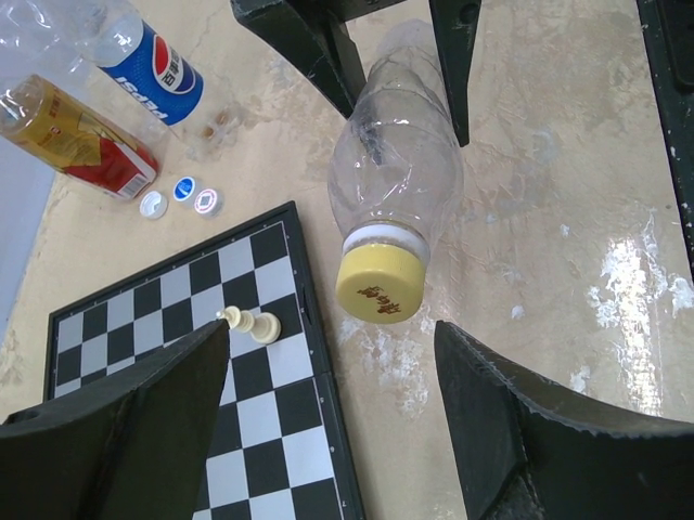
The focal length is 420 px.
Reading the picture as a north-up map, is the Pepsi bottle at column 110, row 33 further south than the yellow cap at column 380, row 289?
no

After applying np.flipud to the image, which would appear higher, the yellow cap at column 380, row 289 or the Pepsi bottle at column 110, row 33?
the yellow cap

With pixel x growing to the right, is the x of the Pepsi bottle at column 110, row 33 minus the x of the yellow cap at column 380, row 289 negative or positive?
negative

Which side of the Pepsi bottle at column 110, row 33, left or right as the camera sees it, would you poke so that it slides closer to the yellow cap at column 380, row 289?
left

